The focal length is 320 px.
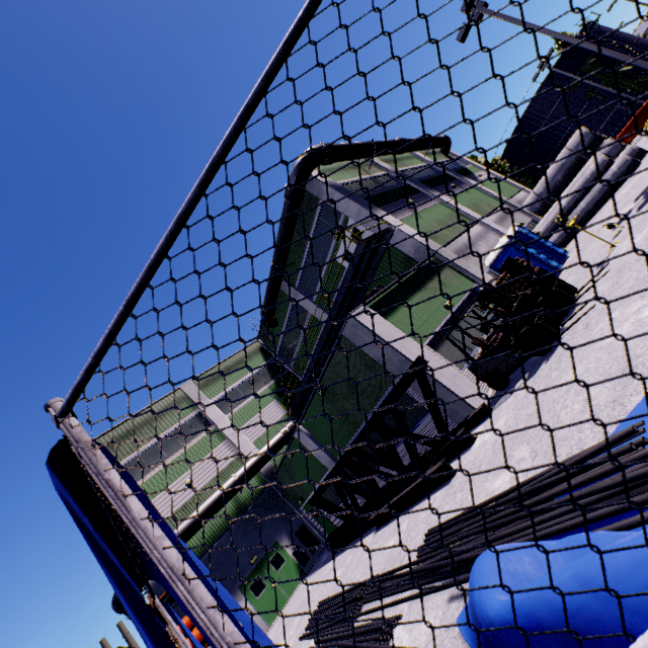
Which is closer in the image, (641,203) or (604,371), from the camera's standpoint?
(604,371)

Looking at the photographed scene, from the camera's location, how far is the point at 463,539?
501 cm

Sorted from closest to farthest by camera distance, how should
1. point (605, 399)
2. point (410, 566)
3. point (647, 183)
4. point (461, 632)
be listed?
1. point (410, 566)
2. point (461, 632)
3. point (605, 399)
4. point (647, 183)

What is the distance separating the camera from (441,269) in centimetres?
1576

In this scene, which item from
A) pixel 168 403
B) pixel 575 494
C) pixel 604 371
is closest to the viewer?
pixel 575 494

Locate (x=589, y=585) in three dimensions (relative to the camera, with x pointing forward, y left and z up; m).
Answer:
(2.12, -1.74, -1.71)

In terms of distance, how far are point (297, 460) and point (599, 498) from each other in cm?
1700

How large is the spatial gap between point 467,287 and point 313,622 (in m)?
14.0

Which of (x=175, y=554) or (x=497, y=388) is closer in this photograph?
(x=175, y=554)

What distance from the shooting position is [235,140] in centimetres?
106

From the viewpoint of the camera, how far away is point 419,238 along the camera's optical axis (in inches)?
671

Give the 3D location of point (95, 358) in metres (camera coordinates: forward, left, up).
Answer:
(1.18, 0.83, -0.13)

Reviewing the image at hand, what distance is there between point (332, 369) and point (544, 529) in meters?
9.79

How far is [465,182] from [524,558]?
103 feet

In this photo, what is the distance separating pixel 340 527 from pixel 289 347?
632 inches

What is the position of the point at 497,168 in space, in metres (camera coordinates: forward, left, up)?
(50.03, -26.81, 24.00)

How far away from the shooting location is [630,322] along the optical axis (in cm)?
554

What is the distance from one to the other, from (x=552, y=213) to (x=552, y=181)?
356 centimetres

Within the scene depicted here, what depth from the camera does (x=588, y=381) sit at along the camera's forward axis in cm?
539

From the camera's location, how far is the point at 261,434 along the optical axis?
24.1m

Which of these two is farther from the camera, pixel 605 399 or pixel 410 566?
pixel 605 399

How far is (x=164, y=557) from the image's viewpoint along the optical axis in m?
1.04

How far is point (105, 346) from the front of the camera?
46.1 inches
